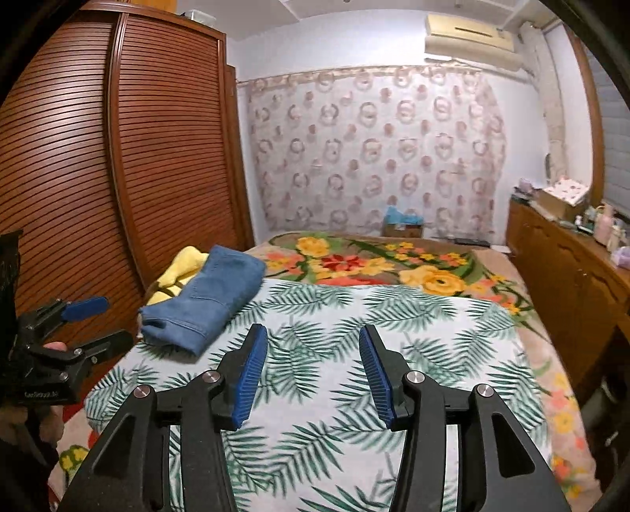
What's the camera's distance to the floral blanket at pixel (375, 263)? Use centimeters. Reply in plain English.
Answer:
I'd estimate 117.0 cm.
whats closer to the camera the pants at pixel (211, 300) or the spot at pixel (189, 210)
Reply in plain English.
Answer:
The pants at pixel (211, 300), I think.
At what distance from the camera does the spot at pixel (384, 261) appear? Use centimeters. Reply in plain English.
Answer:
Approximately 119.2 cm.
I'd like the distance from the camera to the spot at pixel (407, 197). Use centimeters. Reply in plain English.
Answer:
Close to 192.7 cm.
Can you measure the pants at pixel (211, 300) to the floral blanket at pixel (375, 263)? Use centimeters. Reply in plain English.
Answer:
approx 90.2 cm
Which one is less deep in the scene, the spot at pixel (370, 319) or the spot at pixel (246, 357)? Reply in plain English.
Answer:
That would be the spot at pixel (246, 357).
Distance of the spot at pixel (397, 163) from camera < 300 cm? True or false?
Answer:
True.
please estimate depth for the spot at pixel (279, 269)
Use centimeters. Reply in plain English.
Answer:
The camera is 114.6 cm from the spot at pixel (279, 269).
